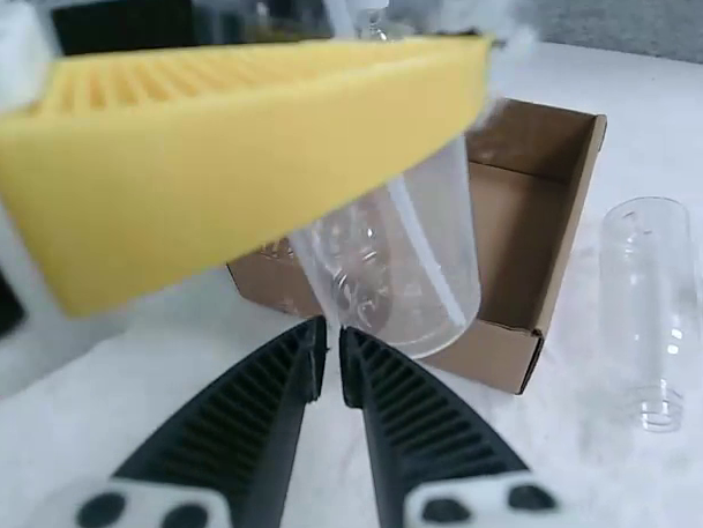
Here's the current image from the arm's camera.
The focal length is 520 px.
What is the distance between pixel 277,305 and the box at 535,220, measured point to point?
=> Straight line: 17.7 cm.
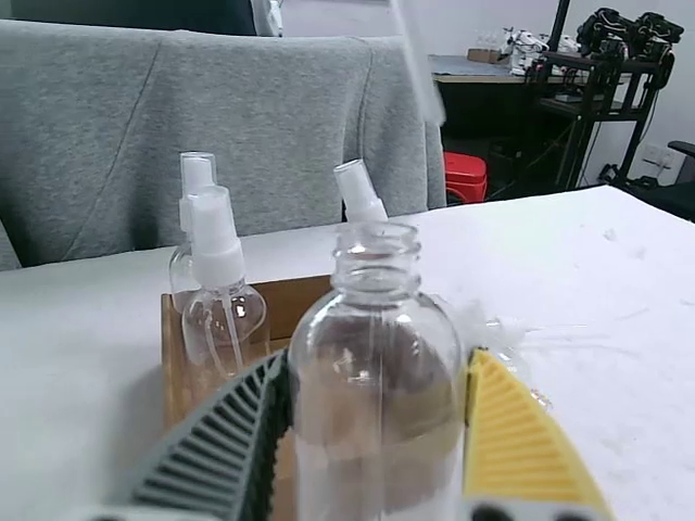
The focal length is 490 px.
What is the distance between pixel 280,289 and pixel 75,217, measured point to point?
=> Straight line: 27.6 cm.
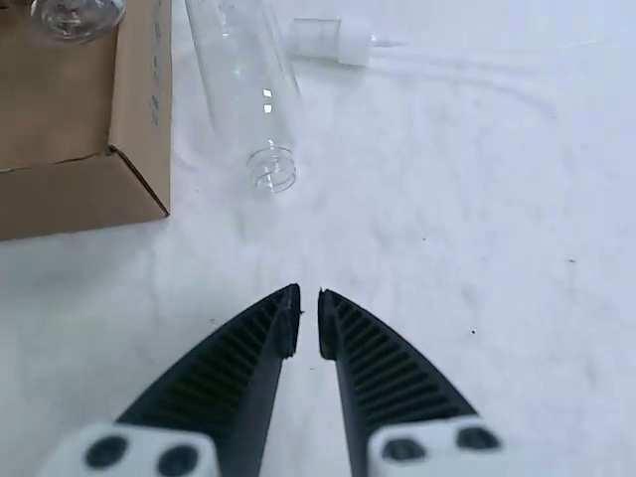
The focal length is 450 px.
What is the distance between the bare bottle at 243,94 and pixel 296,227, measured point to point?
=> Straight line: 9.3 cm.
